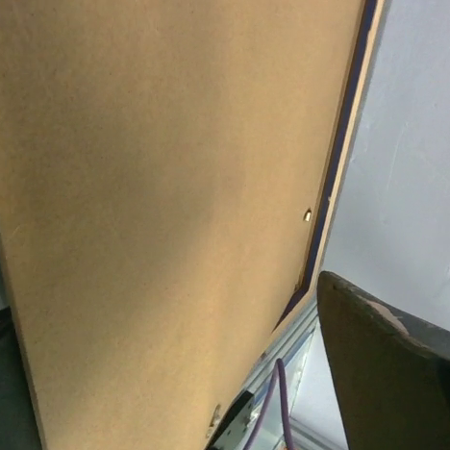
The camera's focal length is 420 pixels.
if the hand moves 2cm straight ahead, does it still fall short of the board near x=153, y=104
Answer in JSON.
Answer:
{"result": true}
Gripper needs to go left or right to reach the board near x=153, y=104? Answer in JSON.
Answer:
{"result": "left"}
